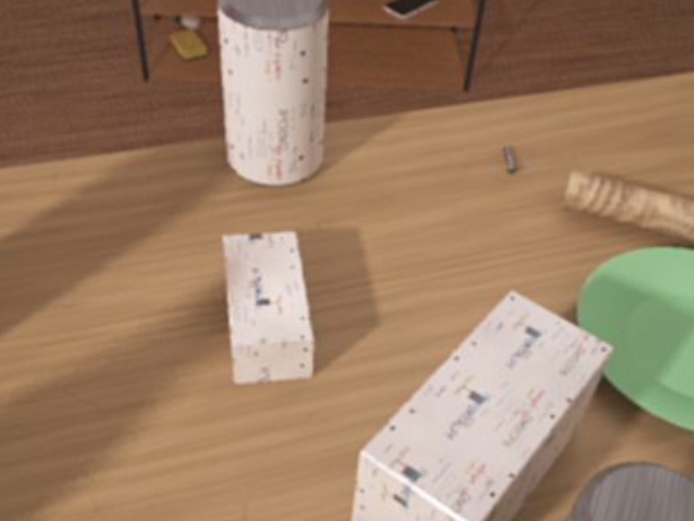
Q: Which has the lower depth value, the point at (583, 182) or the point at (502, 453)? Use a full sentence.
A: The nearer to the camera, of the point at (583, 182) and the point at (502, 453), is the point at (502, 453).
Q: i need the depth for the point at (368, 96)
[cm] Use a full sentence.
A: Measured from the camera, the point at (368, 96) is 229.4 cm away.
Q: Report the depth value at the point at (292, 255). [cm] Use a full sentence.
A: The estimated depth of the point at (292, 255) from the camera is 48.6 cm.
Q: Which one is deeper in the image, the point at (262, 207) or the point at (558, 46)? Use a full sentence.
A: Of the point at (558, 46) and the point at (262, 207), the one farther from the camera is the point at (558, 46).
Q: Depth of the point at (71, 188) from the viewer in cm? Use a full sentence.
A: The distance between the lens and the point at (71, 188) is 56.9 cm.
